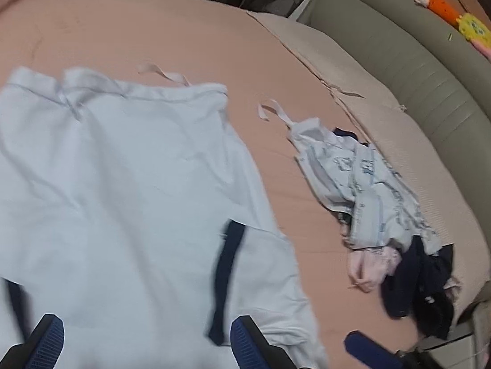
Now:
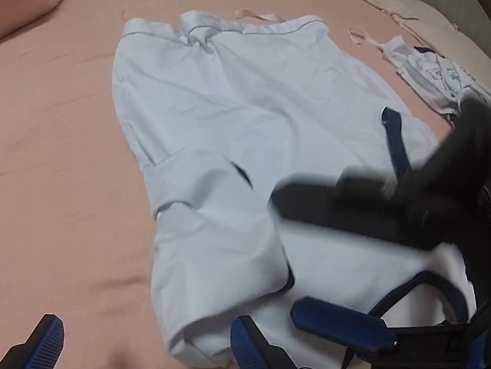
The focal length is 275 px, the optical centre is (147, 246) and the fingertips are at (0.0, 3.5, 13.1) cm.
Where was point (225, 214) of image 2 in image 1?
out of view
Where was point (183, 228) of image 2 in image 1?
out of view
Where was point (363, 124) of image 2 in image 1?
[194, 233]
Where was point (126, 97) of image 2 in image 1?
out of view
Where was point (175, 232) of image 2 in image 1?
out of view
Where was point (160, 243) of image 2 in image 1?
out of view
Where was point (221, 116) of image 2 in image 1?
[36, 214]
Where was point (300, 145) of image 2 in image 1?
[92, 262]
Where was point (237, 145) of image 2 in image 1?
[35, 251]
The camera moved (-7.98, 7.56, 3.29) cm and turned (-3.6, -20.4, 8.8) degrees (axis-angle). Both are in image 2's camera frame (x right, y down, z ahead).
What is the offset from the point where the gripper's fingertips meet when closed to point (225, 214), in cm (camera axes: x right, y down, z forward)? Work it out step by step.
Same point in image 1: out of view, so can't triangulate
Depth by eye ≈ 14.8 cm
Right of the camera ≈ 4.4 cm
Down from the camera ≈ -1.8 cm
From the fingertips = (right, down, depth) − fingertips = (4.4, -1.8, 14.8) − (0.0, 3.5, 13.1) = (4.4, -5.3, 1.7) cm
Between the fingers? no
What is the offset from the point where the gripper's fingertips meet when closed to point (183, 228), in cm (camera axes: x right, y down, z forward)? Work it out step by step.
Same point in image 1: out of view, so can't triangulate
Depth by eye ≈ 14.6 cm
Right of the camera = (x − centre x) × depth ÷ focal length = (183 − 147) × 14.6 ÷ 275 = 1.9 cm
Down from the camera = (y − centre y) × depth ÷ focal length = (228 − 246) × 14.6 ÷ 275 = -1.0 cm
From the fingertips = (right, down, depth) − fingertips = (1.9, -1.0, 14.6) − (0.0, 3.5, 13.1) = (1.9, -4.5, 1.5) cm
Between the fingers? no
